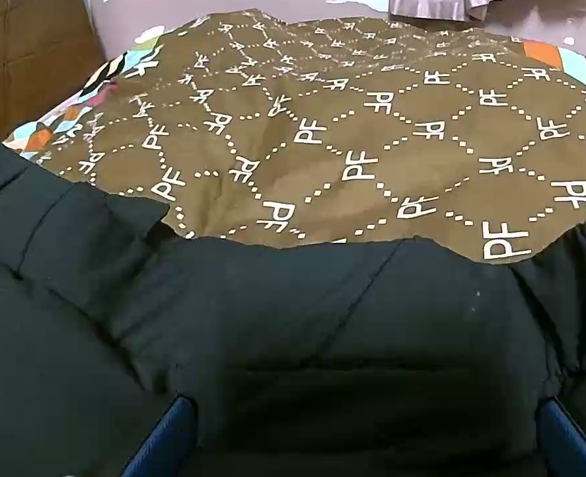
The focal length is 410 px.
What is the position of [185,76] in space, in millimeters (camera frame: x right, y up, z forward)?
(-150, 216, 500)

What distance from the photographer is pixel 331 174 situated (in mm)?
307

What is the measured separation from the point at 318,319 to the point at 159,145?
0.298 m

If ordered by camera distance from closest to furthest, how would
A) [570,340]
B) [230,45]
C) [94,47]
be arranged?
1. [570,340]
2. [230,45]
3. [94,47]

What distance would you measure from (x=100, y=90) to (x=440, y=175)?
0.832 meters

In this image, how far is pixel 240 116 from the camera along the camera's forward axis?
1.315 ft

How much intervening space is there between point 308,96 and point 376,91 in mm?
73

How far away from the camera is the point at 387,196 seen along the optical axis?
0.906ft

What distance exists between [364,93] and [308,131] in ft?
0.253

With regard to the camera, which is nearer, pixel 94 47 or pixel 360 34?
pixel 360 34

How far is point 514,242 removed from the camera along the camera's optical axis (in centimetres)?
19.4

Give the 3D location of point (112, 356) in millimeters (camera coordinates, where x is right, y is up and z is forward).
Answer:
(-75, -45, 149)

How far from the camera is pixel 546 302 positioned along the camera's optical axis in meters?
0.117

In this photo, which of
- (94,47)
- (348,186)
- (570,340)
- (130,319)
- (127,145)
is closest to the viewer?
(570,340)

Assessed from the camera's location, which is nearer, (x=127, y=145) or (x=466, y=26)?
(x=127, y=145)

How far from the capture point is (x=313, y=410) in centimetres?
11.5

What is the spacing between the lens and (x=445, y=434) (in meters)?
0.103

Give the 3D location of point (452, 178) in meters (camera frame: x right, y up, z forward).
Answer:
(0.111, 0.044, 0.267)

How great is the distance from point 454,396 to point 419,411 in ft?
0.038

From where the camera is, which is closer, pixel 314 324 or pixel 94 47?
pixel 314 324

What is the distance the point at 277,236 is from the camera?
279 mm

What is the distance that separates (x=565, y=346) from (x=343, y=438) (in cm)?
8.0

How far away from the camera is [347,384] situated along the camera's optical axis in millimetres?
115
